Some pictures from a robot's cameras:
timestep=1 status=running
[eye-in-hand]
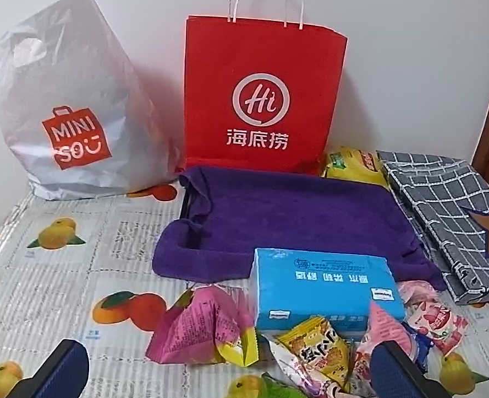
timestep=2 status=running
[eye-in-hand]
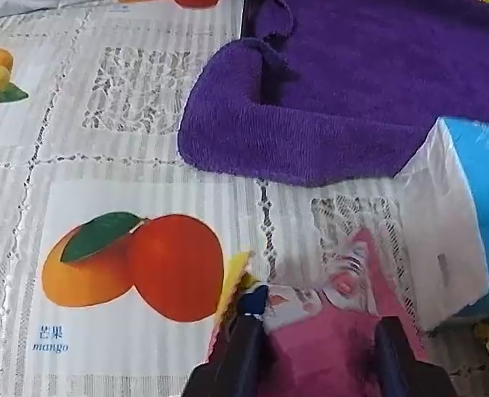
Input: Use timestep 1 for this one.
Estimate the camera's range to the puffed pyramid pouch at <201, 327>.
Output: 26.9 centimetres
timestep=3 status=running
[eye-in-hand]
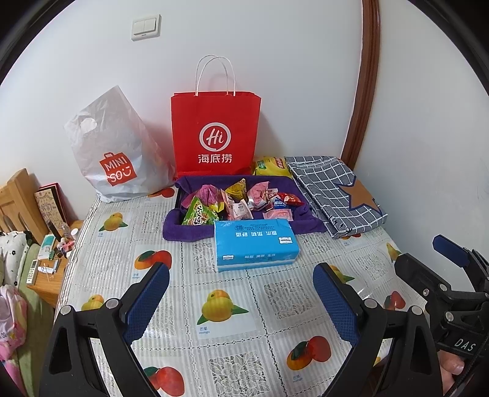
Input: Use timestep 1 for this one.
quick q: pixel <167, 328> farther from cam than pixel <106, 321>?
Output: no
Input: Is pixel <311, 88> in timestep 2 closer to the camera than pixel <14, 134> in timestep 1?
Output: yes
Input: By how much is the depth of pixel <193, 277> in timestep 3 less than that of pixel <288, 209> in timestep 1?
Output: 19.3 centimetres
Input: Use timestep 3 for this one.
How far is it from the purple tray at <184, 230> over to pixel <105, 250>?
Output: 20.0 centimetres
